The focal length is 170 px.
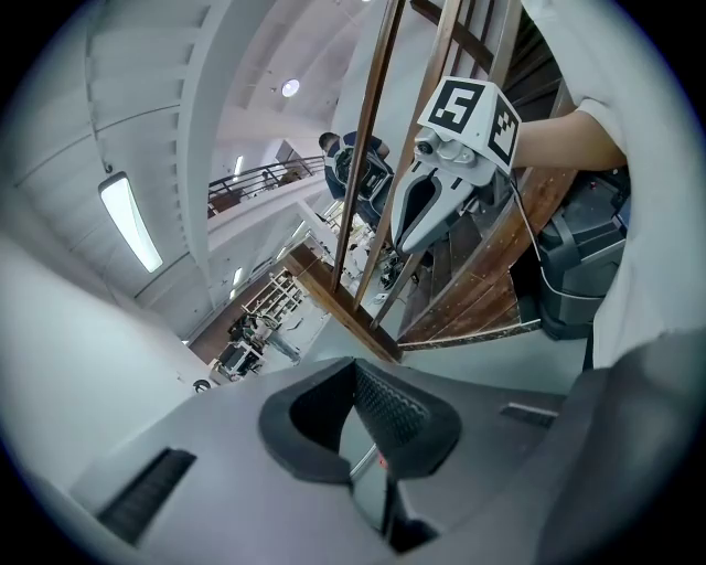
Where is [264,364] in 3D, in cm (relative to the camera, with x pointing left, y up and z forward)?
(279.6, -271.5, 454.4)

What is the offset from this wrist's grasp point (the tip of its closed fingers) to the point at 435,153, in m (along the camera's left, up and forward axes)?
(-0.082, 0.191, 0.035)

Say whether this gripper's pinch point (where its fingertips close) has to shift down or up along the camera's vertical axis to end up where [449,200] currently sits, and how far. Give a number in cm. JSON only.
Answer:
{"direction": "up", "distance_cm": 13.5}

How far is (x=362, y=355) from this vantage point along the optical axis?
1.811 meters

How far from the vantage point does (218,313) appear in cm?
487.9

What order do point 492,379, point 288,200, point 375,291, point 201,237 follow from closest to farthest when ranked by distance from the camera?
point 492,379 → point 201,237 → point 375,291 → point 288,200

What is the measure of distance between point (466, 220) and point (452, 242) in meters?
0.304

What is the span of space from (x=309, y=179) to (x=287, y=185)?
853mm

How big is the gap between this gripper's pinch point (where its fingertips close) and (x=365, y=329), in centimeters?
116.9

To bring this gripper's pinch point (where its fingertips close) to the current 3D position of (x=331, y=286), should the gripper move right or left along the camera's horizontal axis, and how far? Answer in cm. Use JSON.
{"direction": "left", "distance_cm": 15.3}

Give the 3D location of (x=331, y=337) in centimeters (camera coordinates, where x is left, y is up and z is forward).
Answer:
(36.4, -100.0, 274.6)

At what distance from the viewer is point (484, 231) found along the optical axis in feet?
2.173

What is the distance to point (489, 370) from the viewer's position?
79.5cm

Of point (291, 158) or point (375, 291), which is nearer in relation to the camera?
point (375, 291)

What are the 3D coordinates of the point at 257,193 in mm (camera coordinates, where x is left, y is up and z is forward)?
(2190, 1970, 3274)

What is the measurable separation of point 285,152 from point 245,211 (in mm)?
3634

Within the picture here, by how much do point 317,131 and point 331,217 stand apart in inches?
132.20

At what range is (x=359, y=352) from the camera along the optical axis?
1.905 meters

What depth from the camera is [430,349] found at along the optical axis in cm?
126.0

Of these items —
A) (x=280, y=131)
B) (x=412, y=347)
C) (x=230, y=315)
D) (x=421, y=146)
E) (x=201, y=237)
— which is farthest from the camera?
(x=230, y=315)

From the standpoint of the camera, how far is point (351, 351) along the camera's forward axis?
6.639 feet

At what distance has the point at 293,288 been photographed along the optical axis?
5.693 meters

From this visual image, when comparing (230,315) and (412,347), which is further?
(230,315)

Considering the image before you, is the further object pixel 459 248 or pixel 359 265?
pixel 359 265

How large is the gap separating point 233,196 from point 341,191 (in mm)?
3036

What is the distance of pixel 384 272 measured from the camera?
2837mm

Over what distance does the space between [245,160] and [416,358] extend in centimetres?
616.7
